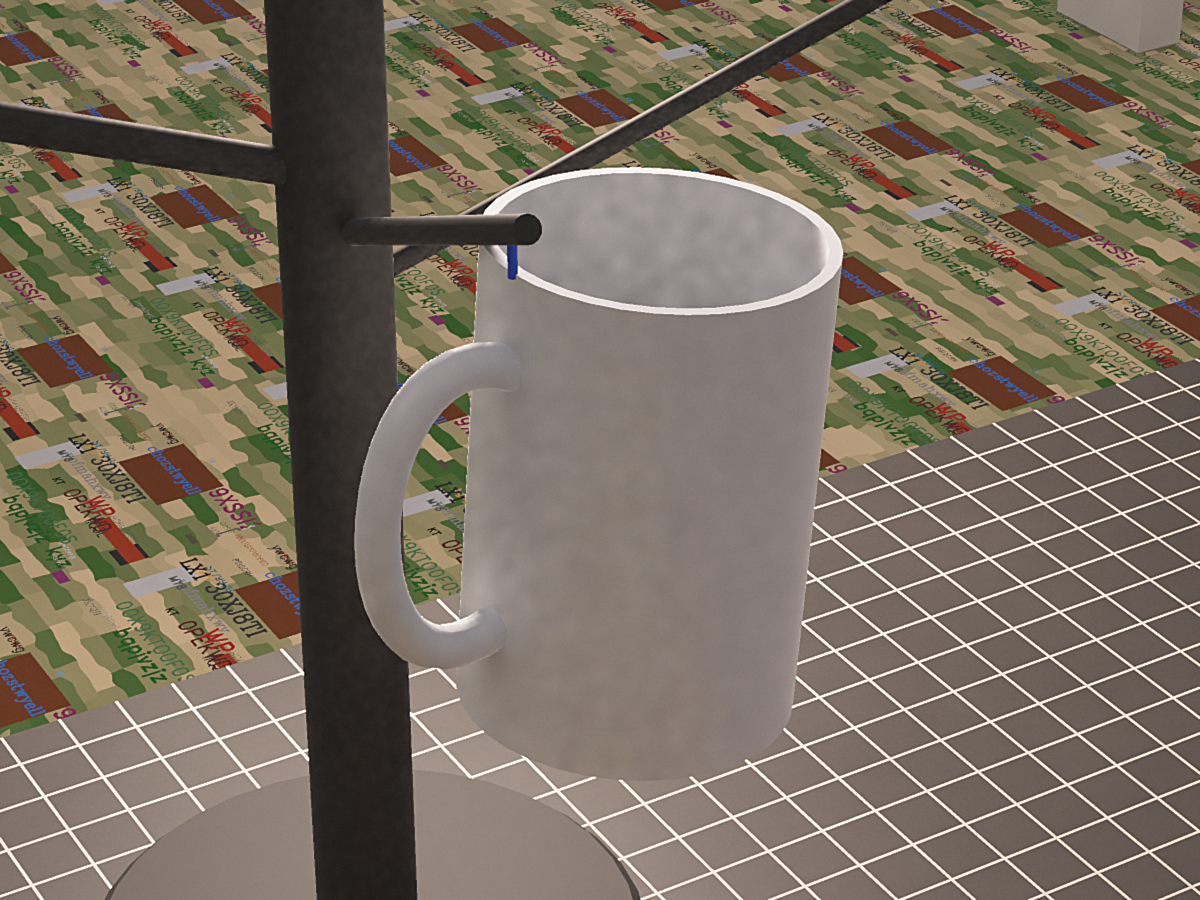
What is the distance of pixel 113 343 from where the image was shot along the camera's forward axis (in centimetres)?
264.2

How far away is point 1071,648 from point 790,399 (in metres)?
0.375

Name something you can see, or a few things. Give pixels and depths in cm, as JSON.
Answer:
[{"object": "mug", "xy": [625, 474], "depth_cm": 64.9}]

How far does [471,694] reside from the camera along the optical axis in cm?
69.9

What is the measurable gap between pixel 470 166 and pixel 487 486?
7.545 feet

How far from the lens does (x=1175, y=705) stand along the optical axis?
97.5 centimetres

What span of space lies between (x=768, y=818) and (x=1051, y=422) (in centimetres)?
26.7

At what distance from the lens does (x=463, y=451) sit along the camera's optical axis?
248.2cm

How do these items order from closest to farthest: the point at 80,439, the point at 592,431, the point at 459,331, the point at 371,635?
the point at 592,431 → the point at 371,635 → the point at 80,439 → the point at 459,331

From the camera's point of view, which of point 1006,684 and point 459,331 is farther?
point 459,331

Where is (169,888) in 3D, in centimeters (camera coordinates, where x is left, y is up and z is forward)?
(12.3, -12.5, 87.3)

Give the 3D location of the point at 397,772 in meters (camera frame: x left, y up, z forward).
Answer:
(0.054, -0.086, 0.819)

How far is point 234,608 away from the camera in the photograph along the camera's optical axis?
2.282 m

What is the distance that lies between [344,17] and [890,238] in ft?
7.015

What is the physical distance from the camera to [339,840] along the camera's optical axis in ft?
2.710

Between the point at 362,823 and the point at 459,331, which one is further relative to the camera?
the point at 459,331

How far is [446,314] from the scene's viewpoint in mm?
2688

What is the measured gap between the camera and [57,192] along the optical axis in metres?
2.902
